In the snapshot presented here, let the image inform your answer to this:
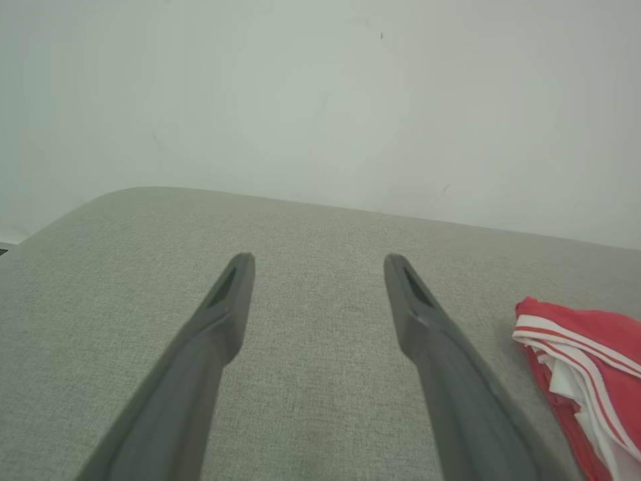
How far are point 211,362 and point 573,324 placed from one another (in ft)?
0.89

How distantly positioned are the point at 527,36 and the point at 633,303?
0.45 meters

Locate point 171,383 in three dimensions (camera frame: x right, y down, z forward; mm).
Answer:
(-30, 28, 62)

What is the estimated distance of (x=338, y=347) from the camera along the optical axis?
23.8 cm

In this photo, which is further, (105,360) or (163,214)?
(163,214)

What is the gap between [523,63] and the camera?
0.56 m

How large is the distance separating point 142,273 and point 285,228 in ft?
0.54

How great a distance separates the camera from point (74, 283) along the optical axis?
0.886ft

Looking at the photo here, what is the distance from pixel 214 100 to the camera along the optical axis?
1.924 ft

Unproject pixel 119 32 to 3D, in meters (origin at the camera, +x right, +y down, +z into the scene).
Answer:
(-0.344, -0.357, 0.538)

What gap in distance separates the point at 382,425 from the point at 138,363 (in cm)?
16.6

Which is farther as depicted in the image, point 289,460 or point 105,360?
point 105,360

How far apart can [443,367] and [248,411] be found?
0.531 ft

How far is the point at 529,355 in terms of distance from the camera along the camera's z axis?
9.89 inches

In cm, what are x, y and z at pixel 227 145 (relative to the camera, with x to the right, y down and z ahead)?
(-17.8, -18.4, 62.2)

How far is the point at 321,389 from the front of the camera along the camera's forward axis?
210mm

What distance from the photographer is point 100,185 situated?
655 mm

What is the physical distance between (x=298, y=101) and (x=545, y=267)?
46.2 centimetres

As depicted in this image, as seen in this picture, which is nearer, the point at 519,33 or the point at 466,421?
the point at 466,421

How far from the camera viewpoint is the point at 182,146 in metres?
0.62

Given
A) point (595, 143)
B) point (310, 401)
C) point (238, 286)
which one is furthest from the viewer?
point (595, 143)

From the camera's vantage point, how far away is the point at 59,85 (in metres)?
0.57

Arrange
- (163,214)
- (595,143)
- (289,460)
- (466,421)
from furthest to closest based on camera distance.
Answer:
(595,143) > (163,214) > (289,460) > (466,421)
